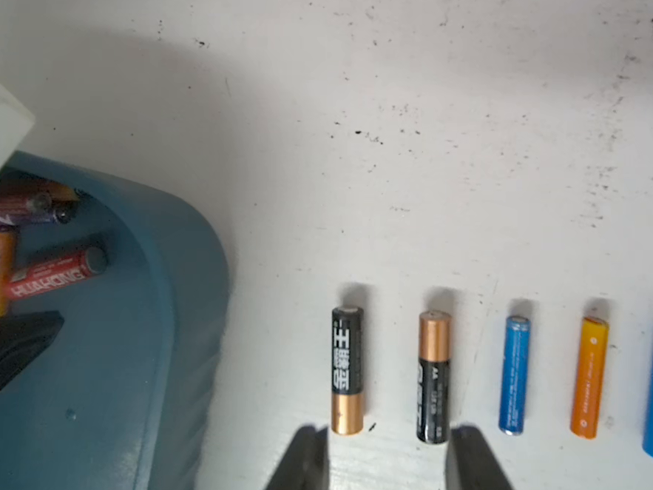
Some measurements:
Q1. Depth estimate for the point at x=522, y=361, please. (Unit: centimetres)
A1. 20.3 centimetres

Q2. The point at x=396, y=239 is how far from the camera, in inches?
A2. 8.6 inches

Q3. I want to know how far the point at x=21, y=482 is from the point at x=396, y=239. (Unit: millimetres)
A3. 222 millimetres

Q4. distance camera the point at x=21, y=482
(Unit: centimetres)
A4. 28.2 centimetres

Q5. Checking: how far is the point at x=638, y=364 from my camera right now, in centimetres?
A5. 20.0 centimetres

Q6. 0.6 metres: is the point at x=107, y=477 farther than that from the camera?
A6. nope

